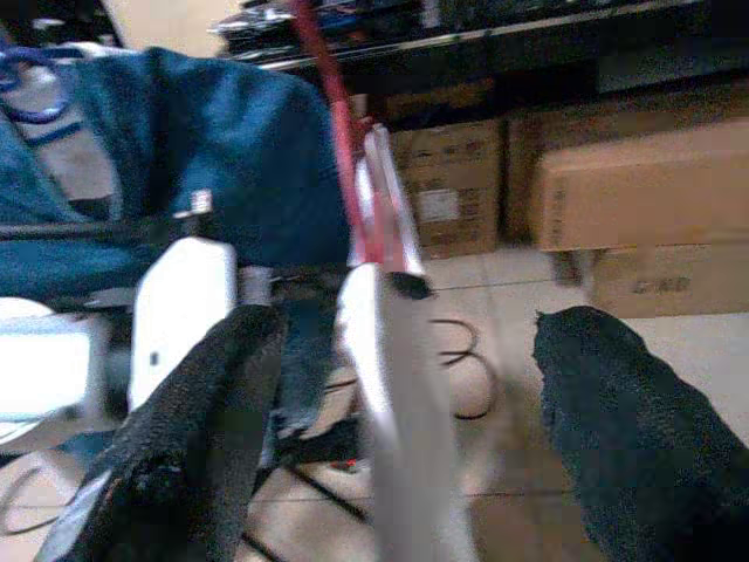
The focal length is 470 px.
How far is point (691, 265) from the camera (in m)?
0.924
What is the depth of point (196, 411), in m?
0.063
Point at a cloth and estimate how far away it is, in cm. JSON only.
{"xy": [657, 465], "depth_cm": 6.3}
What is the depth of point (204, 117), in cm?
33.4
